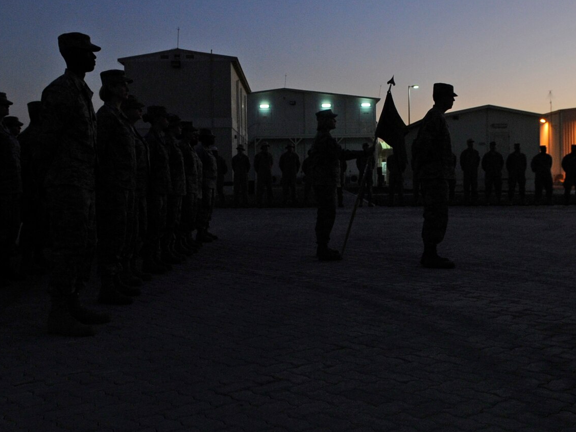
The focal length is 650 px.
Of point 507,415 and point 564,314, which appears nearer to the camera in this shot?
point 507,415

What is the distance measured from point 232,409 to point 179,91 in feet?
96.4

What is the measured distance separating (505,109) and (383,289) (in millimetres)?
27180

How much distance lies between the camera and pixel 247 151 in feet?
151

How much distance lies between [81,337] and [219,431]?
90.4 inches

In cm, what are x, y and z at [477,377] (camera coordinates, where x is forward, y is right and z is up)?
(405, 117, -99)

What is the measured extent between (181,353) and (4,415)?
55.6 inches

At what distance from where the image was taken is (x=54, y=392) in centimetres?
383

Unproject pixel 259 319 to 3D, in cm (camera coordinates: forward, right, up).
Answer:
(575, -25, -90)

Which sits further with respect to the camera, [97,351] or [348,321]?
[348,321]

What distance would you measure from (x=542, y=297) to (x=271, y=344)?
3.11m

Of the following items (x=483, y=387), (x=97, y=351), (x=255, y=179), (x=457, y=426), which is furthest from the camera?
(x=255, y=179)

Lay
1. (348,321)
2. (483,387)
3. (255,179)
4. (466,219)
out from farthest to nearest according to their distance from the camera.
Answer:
(255,179) → (466,219) → (348,321) → (483,387)

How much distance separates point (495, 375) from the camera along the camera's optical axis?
4100mm

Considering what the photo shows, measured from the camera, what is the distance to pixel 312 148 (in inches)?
383

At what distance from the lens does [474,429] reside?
3.23 meters

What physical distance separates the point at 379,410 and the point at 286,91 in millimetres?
44401

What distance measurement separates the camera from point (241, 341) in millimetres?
4998

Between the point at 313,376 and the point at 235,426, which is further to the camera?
the point at 313,376

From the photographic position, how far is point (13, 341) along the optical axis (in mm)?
5040

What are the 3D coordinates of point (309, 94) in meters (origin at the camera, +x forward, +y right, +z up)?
(47.12, 1.57, 8.80)

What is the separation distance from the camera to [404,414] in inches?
136

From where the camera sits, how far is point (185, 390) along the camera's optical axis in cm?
386
